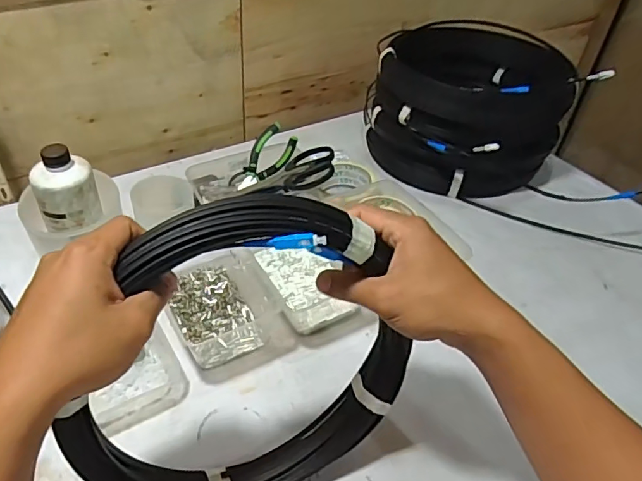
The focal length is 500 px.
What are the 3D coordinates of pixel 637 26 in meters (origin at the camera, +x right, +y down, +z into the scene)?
(0.734, -0.503, 1.312)

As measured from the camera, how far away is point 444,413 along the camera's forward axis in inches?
20.14

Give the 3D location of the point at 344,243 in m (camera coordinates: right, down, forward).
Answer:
(0.015, 0.002, 0.350)

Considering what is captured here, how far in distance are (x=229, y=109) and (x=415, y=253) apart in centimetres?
71.2

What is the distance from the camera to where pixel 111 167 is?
88.1 cm

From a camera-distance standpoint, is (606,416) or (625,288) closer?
(606,416)

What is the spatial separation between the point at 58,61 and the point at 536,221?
2.472ft

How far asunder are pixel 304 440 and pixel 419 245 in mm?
218

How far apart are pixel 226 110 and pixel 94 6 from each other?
309mm

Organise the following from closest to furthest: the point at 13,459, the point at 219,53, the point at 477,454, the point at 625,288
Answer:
the point at 13,459 < the point at 477,454 < the point at 625,288 < the point at 219,53

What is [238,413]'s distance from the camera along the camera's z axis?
51.0cm

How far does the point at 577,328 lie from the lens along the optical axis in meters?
0.627

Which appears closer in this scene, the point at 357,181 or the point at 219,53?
the point at 357,181

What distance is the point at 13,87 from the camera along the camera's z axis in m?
0.733

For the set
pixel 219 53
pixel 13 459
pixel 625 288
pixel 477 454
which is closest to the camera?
pixel 13 459

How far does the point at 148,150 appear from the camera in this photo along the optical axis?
916 millimetres

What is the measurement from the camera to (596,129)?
1432mm

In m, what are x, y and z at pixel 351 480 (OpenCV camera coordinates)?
(0.026, 0.222, 0.468)

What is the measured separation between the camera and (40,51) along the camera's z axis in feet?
2.371

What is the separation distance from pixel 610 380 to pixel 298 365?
0.345 metres

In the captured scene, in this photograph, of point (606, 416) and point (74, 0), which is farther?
point (74, 0)

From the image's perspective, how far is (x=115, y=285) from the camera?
285 millimetres

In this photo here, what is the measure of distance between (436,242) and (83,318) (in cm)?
24.6
